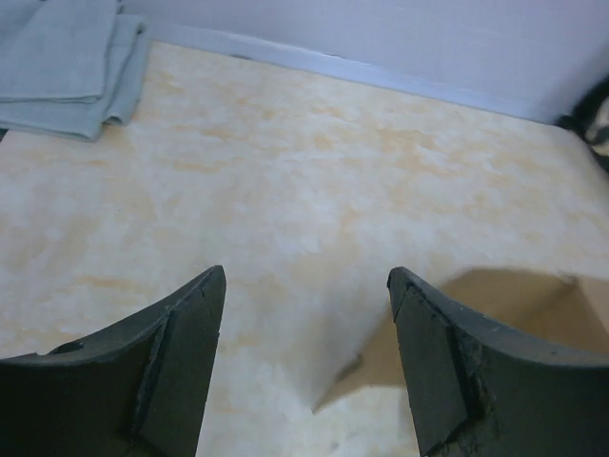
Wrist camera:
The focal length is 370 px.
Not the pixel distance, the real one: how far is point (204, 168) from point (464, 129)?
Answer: Approximately 348 millimetres
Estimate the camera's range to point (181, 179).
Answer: Approximately 392 millimetres
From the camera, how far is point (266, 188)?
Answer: Approximately 405 millimetres
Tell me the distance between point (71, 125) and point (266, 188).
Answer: Approximately 212 millimetres
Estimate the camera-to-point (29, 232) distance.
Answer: Approximately 340 millimetres
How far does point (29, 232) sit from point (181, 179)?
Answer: Approximately 145 millimetres
